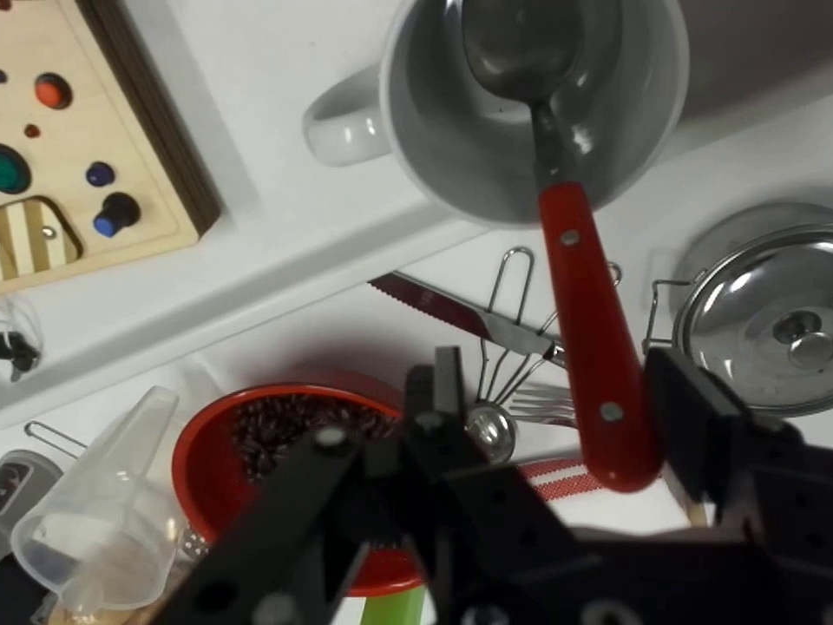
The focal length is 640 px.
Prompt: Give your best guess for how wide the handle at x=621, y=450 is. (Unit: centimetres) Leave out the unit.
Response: 1.5

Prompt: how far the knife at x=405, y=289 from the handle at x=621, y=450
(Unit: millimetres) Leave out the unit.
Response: 196

